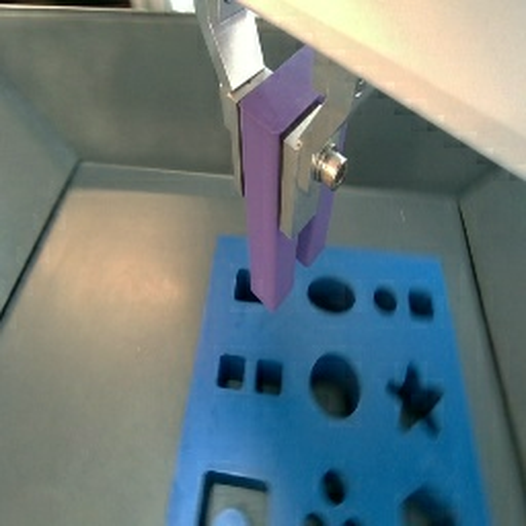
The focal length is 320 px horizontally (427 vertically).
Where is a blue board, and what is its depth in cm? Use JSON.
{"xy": [344, 403], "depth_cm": 30.7}
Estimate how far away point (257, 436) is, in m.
0.253
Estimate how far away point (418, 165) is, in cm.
40.1
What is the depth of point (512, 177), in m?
0.338
